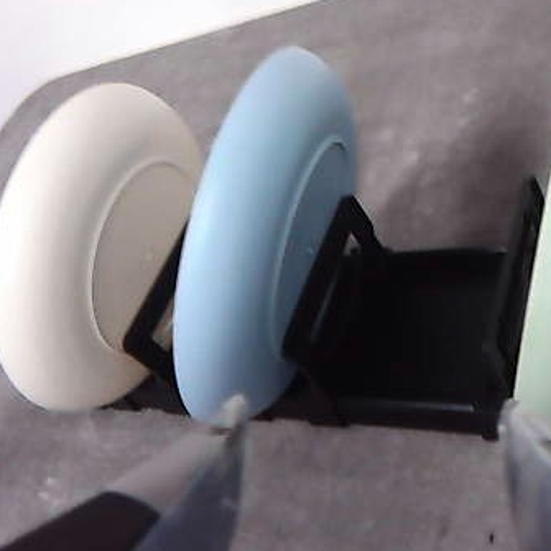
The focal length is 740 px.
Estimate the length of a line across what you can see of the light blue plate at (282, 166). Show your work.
Actual size ≈ 17.7 cm
Edge pixels: (200, 419), (318, 60)
Size in the image = sqrt((318 - 200)^2 + (419 - 60)^2) = 378 px
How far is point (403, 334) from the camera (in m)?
0.438
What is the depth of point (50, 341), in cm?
39.0
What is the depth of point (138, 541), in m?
0.084
